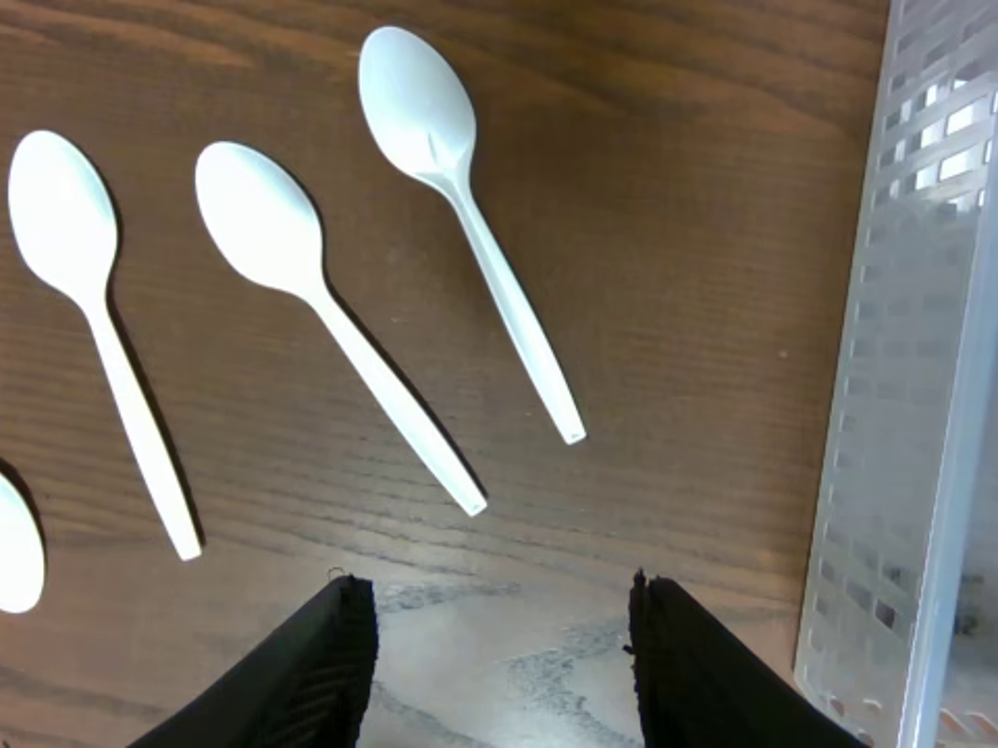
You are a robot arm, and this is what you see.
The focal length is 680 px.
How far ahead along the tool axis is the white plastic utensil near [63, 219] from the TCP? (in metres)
0.176 metres
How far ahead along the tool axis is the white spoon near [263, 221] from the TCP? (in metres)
0.177 metres
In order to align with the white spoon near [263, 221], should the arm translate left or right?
left
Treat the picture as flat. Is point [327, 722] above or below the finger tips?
below
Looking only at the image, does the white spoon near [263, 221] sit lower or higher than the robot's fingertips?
higher
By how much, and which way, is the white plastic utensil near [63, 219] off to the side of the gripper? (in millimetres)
left 160 millimetres
